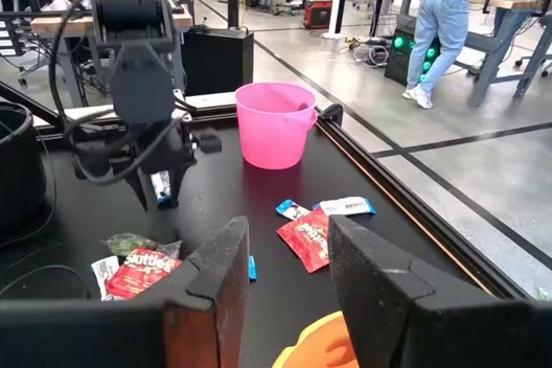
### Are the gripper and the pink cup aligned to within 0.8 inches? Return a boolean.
False

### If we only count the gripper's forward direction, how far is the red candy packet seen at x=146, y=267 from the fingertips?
Roughly 9.1 inches

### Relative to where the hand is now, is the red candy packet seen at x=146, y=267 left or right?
Left

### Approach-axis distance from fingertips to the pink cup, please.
Roughly 17.2 inches

